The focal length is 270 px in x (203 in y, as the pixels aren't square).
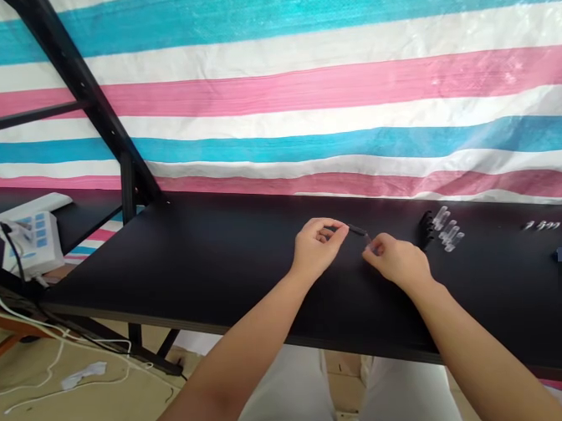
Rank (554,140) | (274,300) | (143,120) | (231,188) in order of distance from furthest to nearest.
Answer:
(231,188)
(143,120)
(554,140)
(274,300)

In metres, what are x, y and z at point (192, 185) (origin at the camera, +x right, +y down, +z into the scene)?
(-0.224, -0.083, 0.673)

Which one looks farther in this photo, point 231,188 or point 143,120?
point 231,188

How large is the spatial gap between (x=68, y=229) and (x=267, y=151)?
48.2 centimetres

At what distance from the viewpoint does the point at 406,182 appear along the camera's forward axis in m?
0.546

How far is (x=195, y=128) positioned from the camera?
50.7 centimetres

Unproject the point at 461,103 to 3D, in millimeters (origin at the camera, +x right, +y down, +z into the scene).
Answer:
(276, -217, 406)

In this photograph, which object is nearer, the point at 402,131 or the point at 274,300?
the point at 274,300

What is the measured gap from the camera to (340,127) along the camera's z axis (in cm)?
46.6

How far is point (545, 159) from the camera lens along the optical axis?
464mm

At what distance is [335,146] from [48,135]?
0.645 m

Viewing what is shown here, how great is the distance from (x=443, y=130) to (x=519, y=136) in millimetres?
129

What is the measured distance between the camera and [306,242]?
0.371 m

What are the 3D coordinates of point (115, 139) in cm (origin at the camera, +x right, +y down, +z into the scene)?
(-35.0, -20.0, 56.8)

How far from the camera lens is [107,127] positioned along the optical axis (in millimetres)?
548

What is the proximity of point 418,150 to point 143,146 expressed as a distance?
570mm

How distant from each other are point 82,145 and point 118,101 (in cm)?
21.8

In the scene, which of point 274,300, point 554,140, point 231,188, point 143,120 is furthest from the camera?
point 231,188

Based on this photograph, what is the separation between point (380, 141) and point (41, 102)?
2.118 ft

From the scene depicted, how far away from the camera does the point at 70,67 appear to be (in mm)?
464

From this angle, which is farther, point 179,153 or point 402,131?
point 179,153

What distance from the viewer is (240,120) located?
464 millimetres

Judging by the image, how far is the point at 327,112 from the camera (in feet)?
1.451
